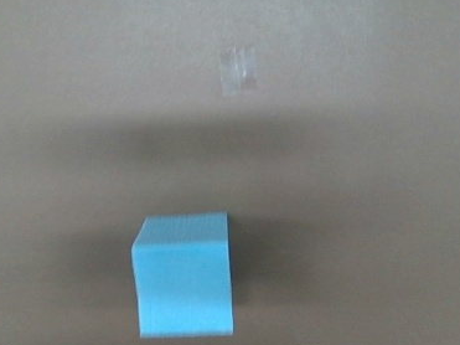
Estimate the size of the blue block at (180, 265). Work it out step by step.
Actual size ≈ 8.0 cm
Edge pixels: (178, 216), (185, 335)
Apparent size = sqrt((185 - 178)^2 + (335 - 216)^2) = 119 px
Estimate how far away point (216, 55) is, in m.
0.32
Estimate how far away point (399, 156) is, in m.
0.33
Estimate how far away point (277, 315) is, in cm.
36.5
